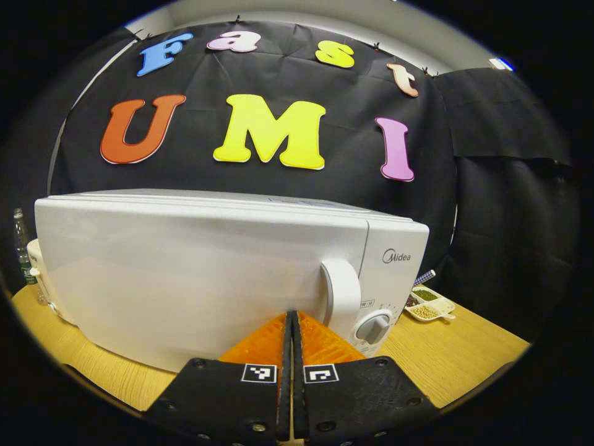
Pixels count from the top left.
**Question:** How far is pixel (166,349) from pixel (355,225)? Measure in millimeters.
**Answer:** I get 205mm.

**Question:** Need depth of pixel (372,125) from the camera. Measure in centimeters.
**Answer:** Pixel (372,125) sits about 61.1cm away.

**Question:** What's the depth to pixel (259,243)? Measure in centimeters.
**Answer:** It's roughly 11.9cm from the lens.

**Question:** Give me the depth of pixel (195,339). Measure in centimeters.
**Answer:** That's 11.9cm.

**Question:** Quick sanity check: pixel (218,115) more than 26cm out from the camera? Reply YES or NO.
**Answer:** YES.

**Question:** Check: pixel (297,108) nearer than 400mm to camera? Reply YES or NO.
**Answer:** NO.

